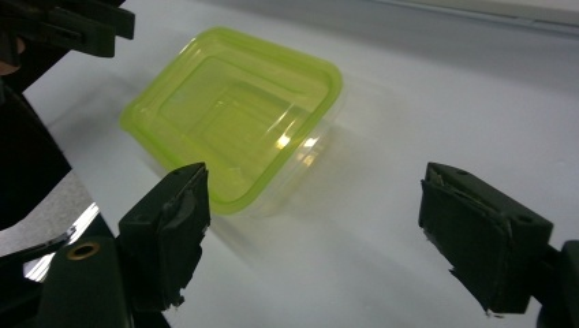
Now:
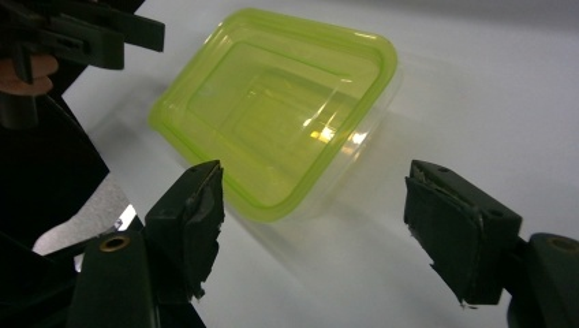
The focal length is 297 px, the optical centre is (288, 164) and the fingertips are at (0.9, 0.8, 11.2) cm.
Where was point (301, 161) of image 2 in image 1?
[259, 164]
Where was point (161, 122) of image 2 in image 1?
[133, 124]
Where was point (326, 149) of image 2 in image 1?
[280, 154]
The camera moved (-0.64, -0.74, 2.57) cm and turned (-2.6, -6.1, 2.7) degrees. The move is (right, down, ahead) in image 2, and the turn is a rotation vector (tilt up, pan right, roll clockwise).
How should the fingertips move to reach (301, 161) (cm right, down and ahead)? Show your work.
In image 1: (259, 164)
Lens distortion: small, but the shift is too small to rely on once the turn is undone
Depth ≈ 19.9 cm
Right of the camera = (x - centre x) * depth / focal length = (301 - 288) * 19.9 / 297 = 0.9 cm
Down from the camera = (y - centre y) * depth / focal length = (161 - 164) * 19.9 / 297 = -0.2 cm
From the fingertips = (right, down, depth) - fingertips = (0.9, -0.2, 19.9) - (0.9, 0.8, 11.2) = (0.0, -1.0, 8.7) cm
Between the fingers? no
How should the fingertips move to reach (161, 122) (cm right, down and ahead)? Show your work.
In image 1: (133, 124)
Lens distortion: small
Without the rotation = (133, 124) rotated by (2.6, 6.1, -2.7) degrees = (168, 119)
Parallax in x = 168 - 161 = 7 px, too small to triangulate
Depth ≈ 21.4 cm
Right of the camera = (x - centre x) * depth / focal length = (161 - 288) * 21.4 / 297 = -9.2 cm
Down from the camera = (y - centre y) * depth / focal length = (122 - 164) * 21.4 / 297 = -3.0 cm
From the fingertips = (right, down, depth) - fingertips = (-9.2, -3.0, 21.4) - (0.9, 0.8, 11.2) = (-10.1, -3.8, 10.2) cm
Between the fingers? no
